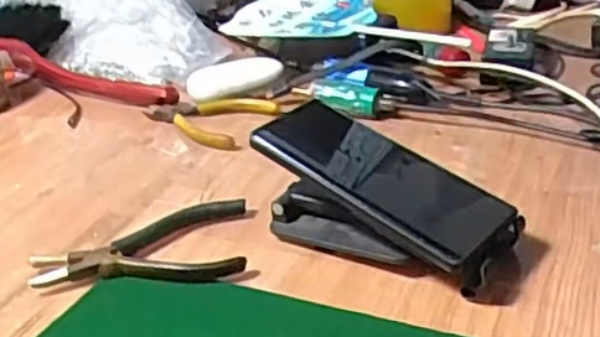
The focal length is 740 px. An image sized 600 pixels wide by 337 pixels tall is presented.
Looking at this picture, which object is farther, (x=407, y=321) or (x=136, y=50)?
(x=136, y=50)

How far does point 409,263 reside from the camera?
0.444 metres

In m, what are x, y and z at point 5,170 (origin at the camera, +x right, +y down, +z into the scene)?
(-0.253, 0.002, 0.634)

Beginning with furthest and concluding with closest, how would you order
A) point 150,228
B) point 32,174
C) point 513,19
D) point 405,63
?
1. point 513,19
2. point 405,63
3. point 32,174
4. point 150,228

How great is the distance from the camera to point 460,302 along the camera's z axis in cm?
42.7

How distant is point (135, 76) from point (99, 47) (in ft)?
0.201

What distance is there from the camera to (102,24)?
79.7cm

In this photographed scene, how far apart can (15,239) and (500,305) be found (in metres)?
0.338

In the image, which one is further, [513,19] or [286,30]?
[513,19]

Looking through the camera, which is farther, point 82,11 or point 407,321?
point 82,11

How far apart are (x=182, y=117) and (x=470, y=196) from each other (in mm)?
299

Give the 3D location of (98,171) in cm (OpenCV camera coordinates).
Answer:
(-16.6, 0.3, 60.9)

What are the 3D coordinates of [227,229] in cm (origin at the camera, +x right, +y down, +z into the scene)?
(-5.1, 4.3, 51.8)

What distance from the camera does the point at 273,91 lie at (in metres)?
0.687

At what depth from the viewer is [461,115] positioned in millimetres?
621

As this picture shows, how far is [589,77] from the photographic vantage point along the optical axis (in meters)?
0.698

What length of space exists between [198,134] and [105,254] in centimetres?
18.7

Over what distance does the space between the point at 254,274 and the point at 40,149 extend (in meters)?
0.302

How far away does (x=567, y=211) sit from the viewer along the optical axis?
0.502 meters

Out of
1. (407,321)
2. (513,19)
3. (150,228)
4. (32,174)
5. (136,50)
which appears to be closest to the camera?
(407,321)

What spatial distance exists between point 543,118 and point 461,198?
178 mm

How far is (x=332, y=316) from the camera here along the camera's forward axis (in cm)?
42.7

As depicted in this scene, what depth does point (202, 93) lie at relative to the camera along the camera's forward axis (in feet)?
2.267
